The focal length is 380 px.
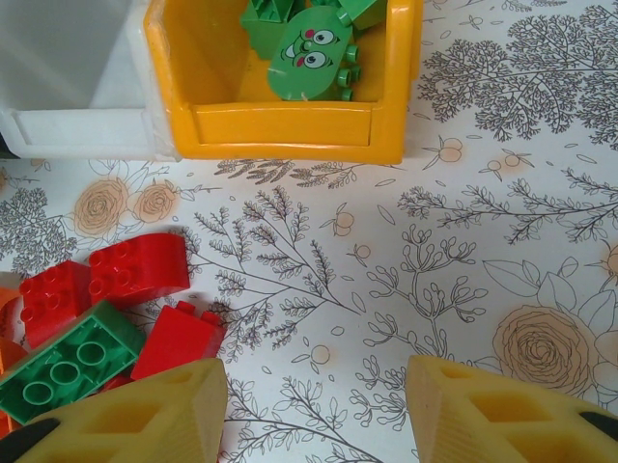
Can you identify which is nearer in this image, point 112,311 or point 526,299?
point 526,299

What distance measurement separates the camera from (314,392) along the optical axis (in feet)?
0.574

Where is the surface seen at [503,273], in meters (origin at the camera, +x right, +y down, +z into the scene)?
(0.089, 0.020, 0.174)

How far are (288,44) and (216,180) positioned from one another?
3.44 inches

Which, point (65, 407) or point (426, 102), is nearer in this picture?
point (65, 407)

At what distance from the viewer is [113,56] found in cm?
28.2

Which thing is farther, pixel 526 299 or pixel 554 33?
pixel 554 33

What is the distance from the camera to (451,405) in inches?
2.59

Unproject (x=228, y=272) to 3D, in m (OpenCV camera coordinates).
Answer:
(-0.046, 0.023, 0.206)

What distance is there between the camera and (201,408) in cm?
7.5

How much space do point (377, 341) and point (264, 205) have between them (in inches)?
3.79

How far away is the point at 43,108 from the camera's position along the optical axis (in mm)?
229

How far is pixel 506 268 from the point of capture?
0.174 metres

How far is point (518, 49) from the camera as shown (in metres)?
0.212

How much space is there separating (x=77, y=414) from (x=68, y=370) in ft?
0.482

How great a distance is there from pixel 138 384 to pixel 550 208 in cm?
18.6

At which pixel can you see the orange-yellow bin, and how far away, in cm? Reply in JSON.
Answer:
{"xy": [290, 130], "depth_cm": 18.3}

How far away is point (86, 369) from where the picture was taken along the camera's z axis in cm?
18.6
